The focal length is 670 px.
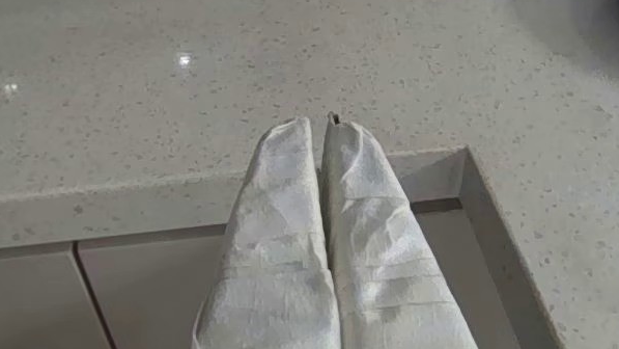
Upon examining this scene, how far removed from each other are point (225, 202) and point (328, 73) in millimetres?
104

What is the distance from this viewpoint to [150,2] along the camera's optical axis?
458mm

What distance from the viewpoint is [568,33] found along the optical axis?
1.388 ft

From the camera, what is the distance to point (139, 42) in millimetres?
426

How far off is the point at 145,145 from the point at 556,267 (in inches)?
8.32

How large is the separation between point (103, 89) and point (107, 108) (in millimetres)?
18

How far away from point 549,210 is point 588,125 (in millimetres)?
69

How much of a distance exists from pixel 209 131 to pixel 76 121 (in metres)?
0.079

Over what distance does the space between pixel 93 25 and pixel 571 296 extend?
333 millimetres

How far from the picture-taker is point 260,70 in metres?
0.402

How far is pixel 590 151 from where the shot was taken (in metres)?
0.351

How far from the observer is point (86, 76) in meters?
0.403

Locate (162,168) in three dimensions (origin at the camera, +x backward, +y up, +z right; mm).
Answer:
(-345, 3, -77)

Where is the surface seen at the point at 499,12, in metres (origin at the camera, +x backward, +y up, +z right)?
(-0.440, 0.103, 0.120)

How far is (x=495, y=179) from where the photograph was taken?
13.17 inches

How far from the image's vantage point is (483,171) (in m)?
0.335

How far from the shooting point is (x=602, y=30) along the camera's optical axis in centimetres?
42.5

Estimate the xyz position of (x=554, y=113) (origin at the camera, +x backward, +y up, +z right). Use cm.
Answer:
(-37.1, 3.2, 13.0)
